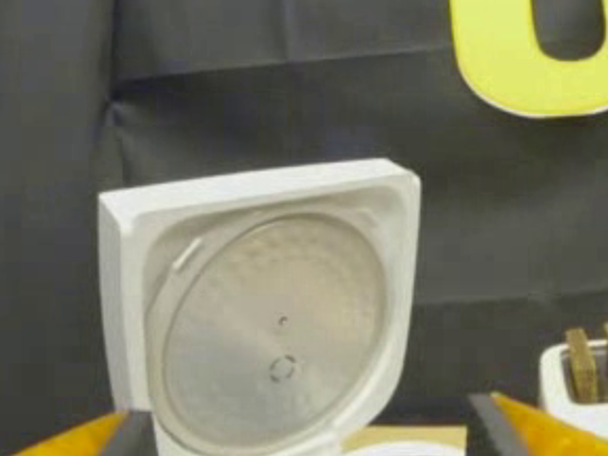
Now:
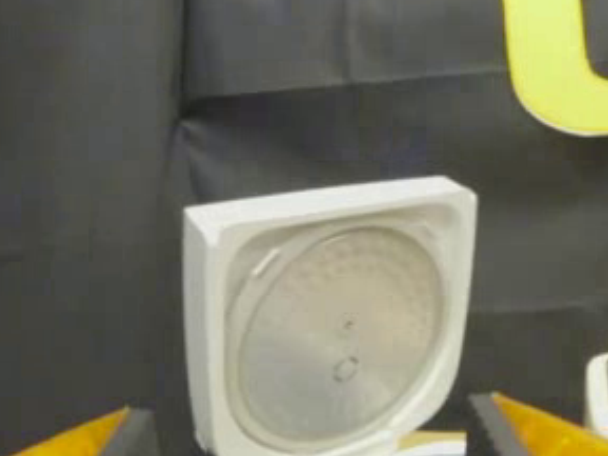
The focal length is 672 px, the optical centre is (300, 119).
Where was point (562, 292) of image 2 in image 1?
[510, 282]
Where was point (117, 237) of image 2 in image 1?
[43, 225]
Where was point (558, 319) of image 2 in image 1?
[506, 311]
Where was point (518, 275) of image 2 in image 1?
[462, 264]
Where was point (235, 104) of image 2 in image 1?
[166, 85]
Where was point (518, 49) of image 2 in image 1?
[463, 27]
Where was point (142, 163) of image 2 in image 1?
[71, 147]
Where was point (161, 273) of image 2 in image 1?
[83, 263]
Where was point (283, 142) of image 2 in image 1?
[218, 125]
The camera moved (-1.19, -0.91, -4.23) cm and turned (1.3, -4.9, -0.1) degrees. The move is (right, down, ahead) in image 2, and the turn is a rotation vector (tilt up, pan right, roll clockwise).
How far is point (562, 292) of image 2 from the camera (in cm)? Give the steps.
Match in image 1: (510, 282)
Lens distortion: too large to triangulate
Depth by eye ≈ 92.3 cm
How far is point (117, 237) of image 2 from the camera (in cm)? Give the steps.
Match in image 1: (43, 225)
Lens distortion: too large to triangulate
Depth by eye ≈ 101.4 cm
